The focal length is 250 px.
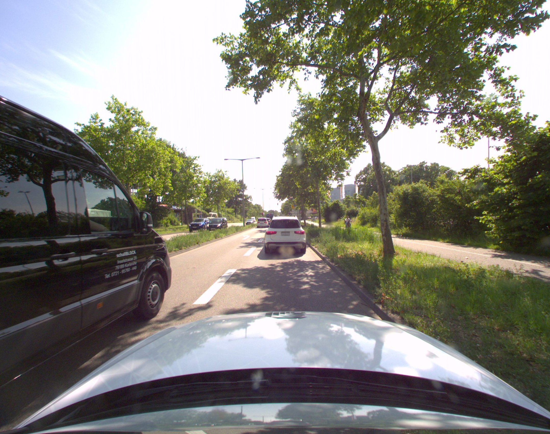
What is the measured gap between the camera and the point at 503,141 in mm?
8305

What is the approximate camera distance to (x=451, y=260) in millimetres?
7888

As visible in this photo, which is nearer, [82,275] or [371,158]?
[82,275]

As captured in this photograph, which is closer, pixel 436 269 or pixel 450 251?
pixel 436 269

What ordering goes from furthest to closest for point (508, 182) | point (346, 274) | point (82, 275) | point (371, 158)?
point (508, 182), point (371, 158), point (346, 274), point (82, 275)

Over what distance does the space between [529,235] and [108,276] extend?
1268cm

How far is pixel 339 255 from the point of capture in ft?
28.6

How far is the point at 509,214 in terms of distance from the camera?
31.0 feet

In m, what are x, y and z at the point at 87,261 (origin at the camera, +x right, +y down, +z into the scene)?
(-1.96, 0.46, 2.64)

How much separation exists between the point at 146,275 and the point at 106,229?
1025 millimetres

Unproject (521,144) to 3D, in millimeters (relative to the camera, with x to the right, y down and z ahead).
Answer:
(8211, -2385, 7988)

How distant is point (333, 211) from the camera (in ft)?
176

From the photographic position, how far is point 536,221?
9.19m

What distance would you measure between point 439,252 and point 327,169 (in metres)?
11.1

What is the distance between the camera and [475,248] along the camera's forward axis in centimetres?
1075

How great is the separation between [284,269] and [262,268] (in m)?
0.72

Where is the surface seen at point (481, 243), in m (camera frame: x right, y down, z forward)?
(10.01, 1.28, 11.68)

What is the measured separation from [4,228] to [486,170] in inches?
640

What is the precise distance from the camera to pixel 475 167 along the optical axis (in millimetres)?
11279

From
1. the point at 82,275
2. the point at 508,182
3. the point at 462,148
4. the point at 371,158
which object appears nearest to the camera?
the point at 82,275

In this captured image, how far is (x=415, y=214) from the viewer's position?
60.9 feet

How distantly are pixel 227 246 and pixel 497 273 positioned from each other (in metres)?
11.4

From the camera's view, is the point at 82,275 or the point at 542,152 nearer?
the point at 82,275
